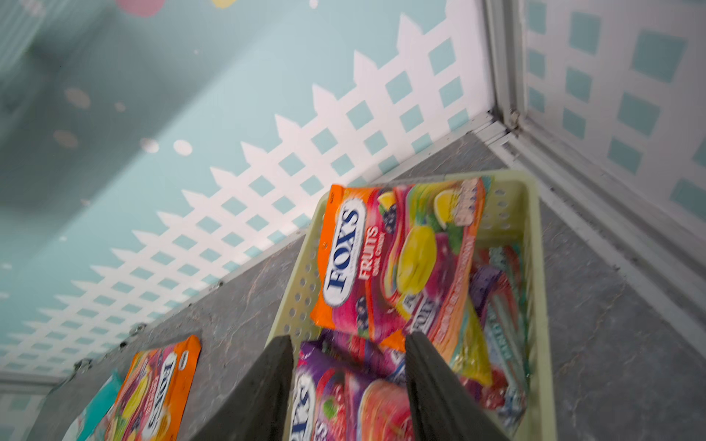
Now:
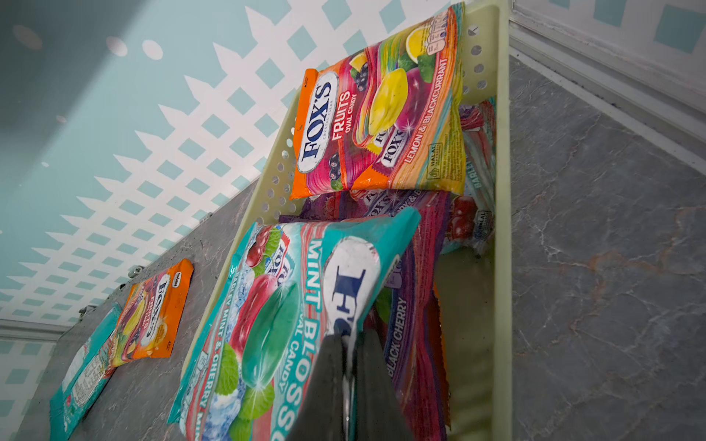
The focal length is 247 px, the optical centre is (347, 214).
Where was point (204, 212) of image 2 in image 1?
[213, 276]
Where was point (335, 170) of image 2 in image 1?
[363, 317]
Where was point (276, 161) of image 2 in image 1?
[300, 274]
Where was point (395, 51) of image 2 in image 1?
[424, 205]
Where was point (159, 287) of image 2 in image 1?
[164, 367]
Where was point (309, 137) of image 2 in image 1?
[335, 264]
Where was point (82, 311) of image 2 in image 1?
[77, 364]
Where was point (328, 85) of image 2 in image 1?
[355, 213]
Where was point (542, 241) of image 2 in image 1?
[575, 424]
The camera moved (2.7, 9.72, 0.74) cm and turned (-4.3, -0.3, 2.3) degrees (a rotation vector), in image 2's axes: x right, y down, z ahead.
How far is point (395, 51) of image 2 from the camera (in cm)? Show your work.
Match in image 1: (424, 205)
Lens distortion: small, but non-square pixels can throw off triangulation
Depth by eye ~ 19.9 cm
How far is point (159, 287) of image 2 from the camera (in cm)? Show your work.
Match in image 1: (164, 367)
Lens distortion: small, but non-square pixels can throw off triangulation
Depth by eye ~ 40.3 cm
